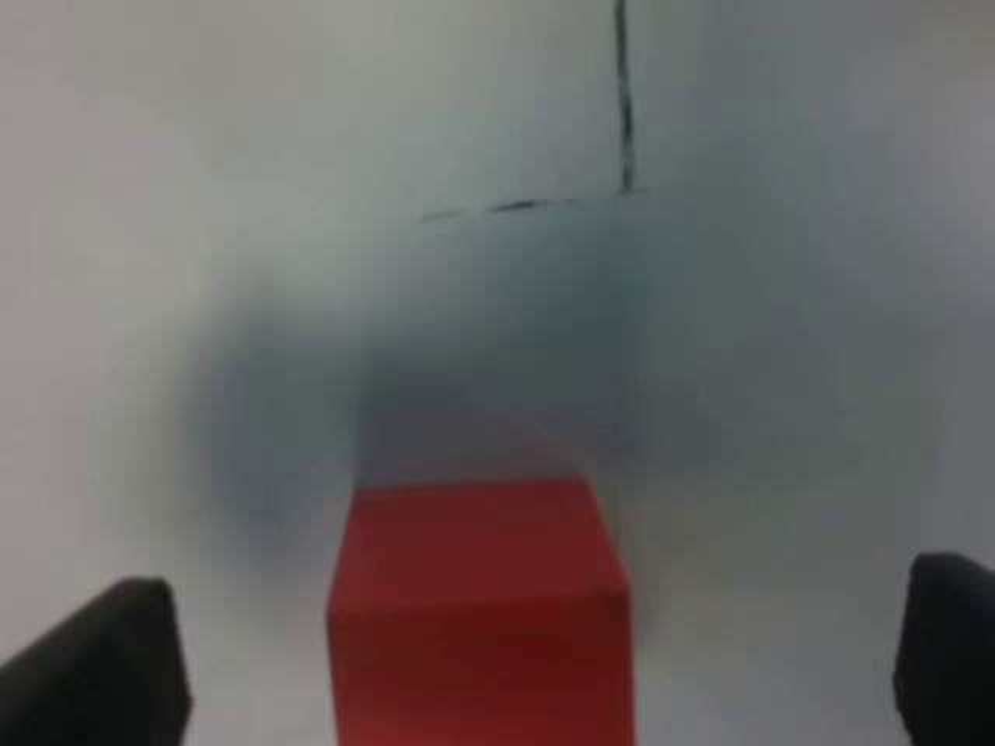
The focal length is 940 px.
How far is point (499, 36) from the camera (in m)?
0.15
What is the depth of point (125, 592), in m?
0.11
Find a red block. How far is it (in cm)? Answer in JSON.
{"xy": [478, 606], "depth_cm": 12.7}
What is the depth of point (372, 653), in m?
0.12
